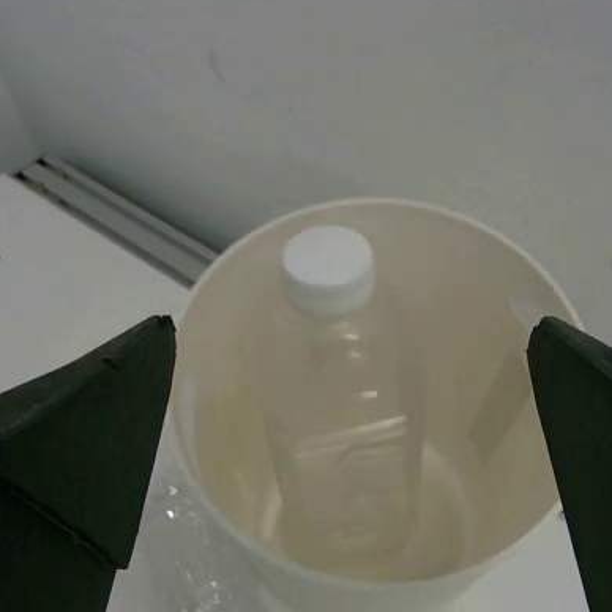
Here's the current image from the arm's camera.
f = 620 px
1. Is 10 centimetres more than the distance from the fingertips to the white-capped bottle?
no
